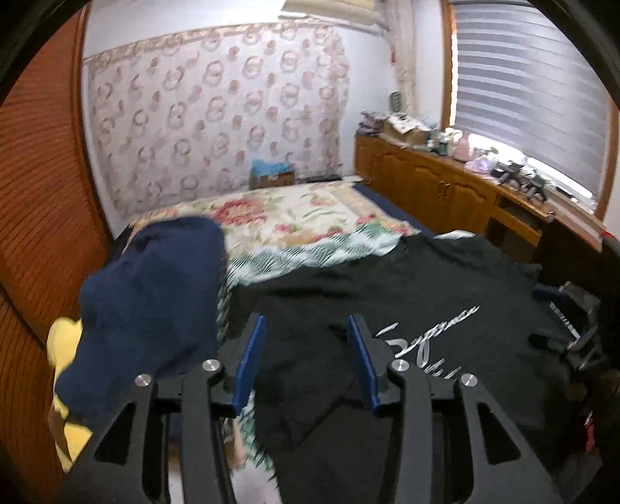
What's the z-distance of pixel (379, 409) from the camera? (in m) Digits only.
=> 0.062
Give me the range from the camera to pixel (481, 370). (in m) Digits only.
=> 0.215
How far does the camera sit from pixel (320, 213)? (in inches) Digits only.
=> 45.6
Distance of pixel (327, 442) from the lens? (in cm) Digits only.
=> 17.0
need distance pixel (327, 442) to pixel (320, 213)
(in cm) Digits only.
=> 106.3
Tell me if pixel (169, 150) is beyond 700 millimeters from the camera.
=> yes
